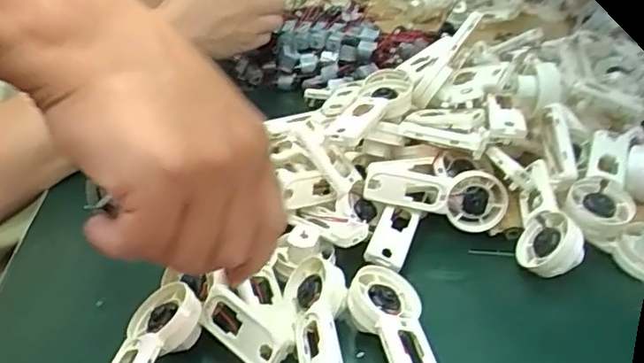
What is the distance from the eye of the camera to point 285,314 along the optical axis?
345 millimetres

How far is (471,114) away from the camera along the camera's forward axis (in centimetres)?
42.8

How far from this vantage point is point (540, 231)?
39.1 cm

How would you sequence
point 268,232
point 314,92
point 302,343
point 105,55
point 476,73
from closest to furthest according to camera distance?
1. point 105,55
2. point 268,232
3. point 302,343
4. point 476,73
5. point 314,92

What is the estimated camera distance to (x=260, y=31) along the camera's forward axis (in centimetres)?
61.0

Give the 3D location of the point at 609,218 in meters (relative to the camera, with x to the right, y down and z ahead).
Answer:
(0.180, 0.023, 0.384)

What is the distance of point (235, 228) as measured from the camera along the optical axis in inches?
10.21

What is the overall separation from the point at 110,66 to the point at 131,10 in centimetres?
3.1

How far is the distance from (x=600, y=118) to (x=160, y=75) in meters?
0.376

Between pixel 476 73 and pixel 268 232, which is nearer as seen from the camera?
pixel 268 232

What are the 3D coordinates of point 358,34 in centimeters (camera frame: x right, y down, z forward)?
(4.0, -16.0, 66.9)

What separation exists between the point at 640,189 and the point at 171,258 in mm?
334

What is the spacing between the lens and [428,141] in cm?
43.4

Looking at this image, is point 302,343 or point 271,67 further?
point 271,67

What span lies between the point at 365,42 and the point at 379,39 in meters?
0.017

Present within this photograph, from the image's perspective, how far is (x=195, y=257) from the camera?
0.253 metres

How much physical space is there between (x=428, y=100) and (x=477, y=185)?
0.286 feet

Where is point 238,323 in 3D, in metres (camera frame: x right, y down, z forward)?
(-0.045, 0.076, 0.327)

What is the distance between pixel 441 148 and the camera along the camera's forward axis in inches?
17.22

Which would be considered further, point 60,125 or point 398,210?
point 398,210

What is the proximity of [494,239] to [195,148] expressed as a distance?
9.89 inches

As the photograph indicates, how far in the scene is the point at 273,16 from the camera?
611 millimetres

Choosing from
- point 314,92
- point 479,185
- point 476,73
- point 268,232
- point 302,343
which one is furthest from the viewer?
point 314,92
